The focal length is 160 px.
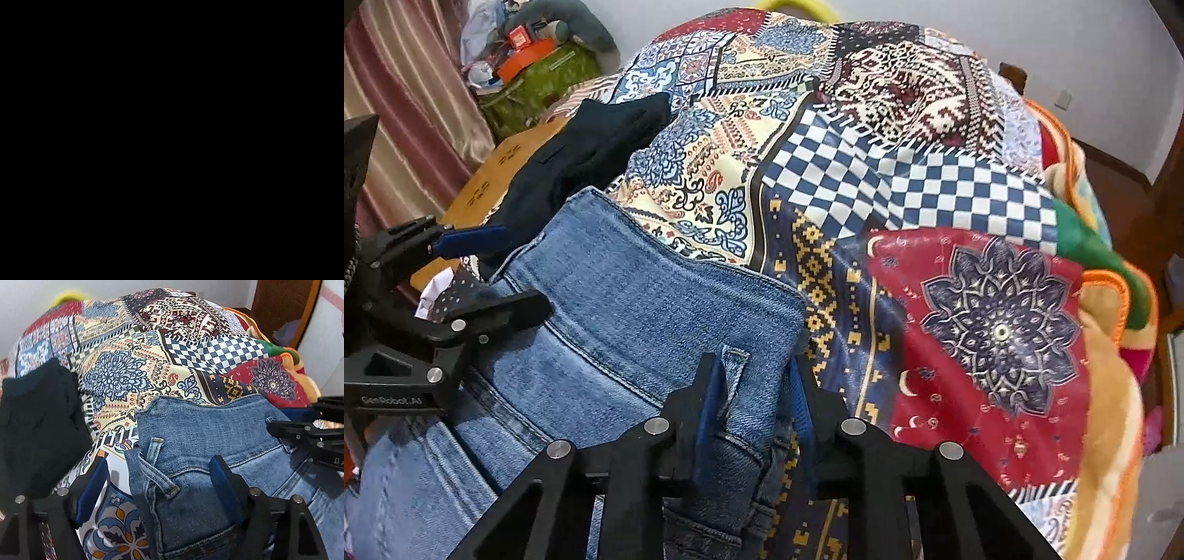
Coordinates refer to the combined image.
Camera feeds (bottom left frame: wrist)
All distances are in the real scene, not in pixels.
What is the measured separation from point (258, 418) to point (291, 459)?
0.059m

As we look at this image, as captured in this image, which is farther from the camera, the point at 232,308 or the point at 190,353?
the point at 232,308

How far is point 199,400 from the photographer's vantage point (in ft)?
0.739

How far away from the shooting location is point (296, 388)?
0.902ft

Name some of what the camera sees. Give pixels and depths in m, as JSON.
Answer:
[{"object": "jeans", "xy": [210, 436], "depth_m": 0.134}]

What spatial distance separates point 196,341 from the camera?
0.337 metres

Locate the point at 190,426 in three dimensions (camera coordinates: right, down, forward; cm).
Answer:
(1.5, 0.5, 13.5)

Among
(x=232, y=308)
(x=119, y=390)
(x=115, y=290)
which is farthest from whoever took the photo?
(x=232, y=308)

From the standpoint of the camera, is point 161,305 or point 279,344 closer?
point 161,305

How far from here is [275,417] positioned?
164mm

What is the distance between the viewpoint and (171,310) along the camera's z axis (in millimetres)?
378

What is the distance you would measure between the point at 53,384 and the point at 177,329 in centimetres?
26.9

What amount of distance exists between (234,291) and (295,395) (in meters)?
1.968

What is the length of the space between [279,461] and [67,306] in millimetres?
701

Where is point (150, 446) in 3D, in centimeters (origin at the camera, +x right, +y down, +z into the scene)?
(-1.5, 2.0, 11.8)

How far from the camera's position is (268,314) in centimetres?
143.4

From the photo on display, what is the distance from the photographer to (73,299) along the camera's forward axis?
2.595 ft

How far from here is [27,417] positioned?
0.201m
